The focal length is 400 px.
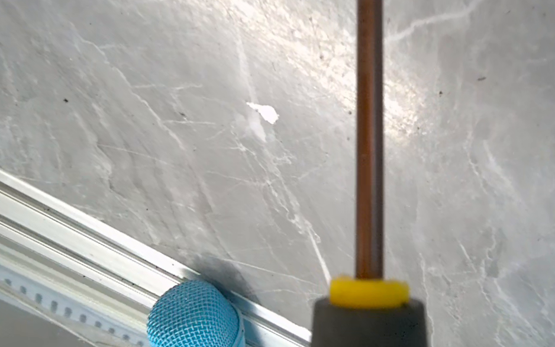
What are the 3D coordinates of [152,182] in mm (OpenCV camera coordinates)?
(-60, 4, 222)

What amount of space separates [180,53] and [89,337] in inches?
9.92

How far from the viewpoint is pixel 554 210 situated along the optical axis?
152 millimetres

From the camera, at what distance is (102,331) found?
331 mm

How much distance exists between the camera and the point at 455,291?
0.646 ft

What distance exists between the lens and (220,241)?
233mm

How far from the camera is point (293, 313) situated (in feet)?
0.826

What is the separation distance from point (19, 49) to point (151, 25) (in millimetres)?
68

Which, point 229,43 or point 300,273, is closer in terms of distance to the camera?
point 229,43

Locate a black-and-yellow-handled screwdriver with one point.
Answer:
(368, 71)

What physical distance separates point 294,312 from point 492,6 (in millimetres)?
195

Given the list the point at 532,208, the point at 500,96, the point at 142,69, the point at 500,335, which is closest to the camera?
the point at 500,96

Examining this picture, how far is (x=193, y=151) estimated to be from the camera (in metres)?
0.201

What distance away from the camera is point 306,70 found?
157 mm

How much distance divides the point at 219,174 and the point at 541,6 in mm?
152

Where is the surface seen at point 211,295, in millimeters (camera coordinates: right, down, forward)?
(-35, 64, 240)

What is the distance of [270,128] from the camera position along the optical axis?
0.179m

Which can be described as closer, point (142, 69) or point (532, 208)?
point (532, 208)
